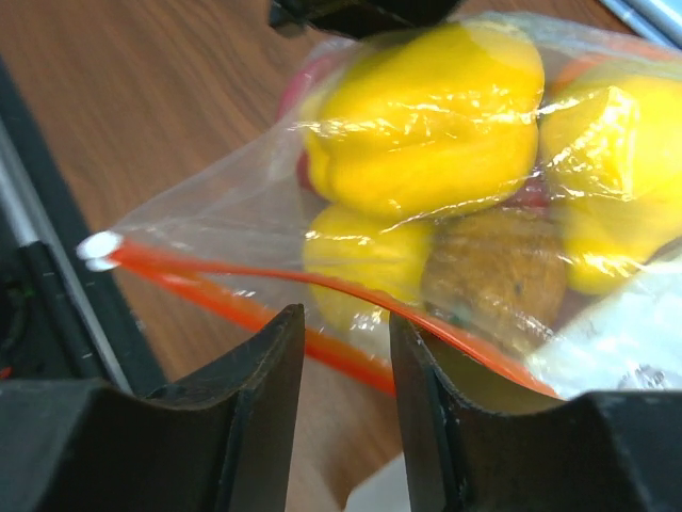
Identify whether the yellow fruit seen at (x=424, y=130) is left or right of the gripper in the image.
right
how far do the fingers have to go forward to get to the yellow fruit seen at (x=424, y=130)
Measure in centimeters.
roughly 5.4 cm
